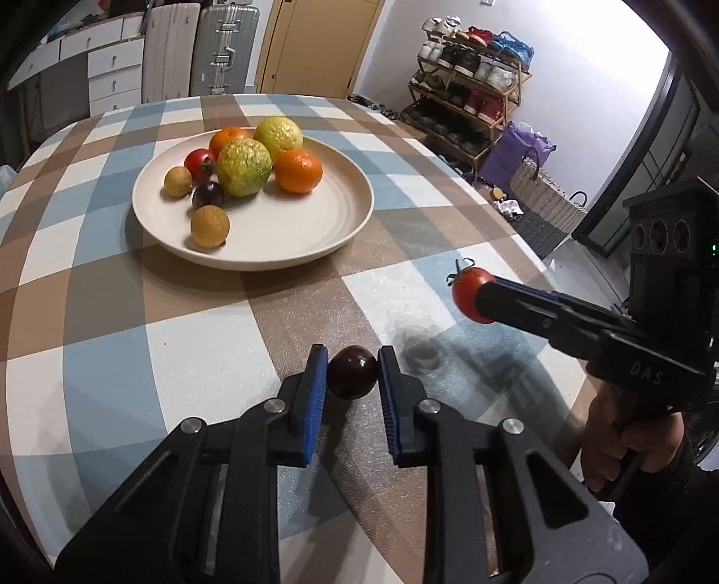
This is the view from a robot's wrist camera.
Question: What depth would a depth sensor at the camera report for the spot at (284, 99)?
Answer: That's 433 mm.

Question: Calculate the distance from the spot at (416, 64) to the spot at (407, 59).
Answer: Just about 113 mm.

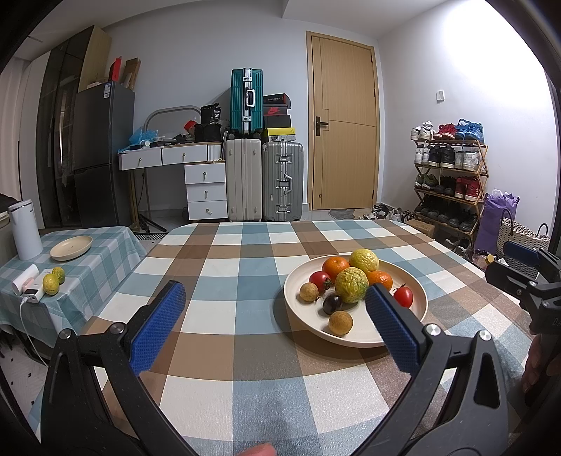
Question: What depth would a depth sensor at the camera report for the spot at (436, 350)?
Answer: That's 45 mm.

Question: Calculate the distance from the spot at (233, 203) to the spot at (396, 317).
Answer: Just about 1795 mm.

